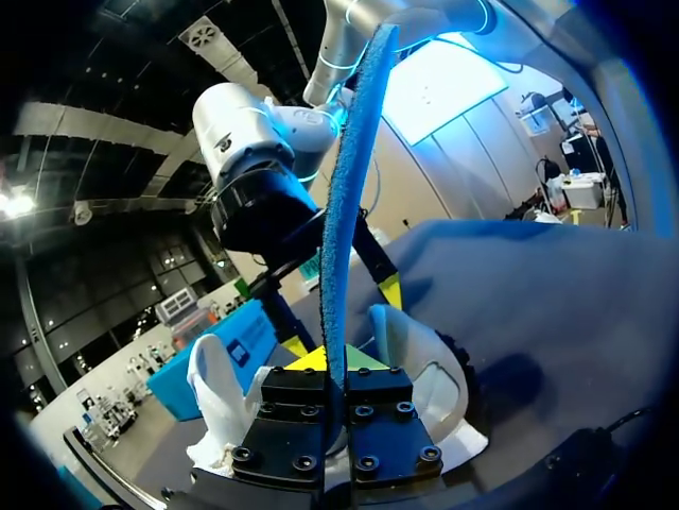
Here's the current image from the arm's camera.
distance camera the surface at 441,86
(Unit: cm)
The surface at 441,86 sits about 120.7 cm away.
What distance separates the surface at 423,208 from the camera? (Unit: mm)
It's roughly 1946 mm from the lens.
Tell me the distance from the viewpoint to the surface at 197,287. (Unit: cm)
About 662.5 cm from the camera.
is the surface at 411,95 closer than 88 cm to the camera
No.
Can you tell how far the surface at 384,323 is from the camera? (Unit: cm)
Approximately 11.5 cm.
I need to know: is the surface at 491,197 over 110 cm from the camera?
Yes.
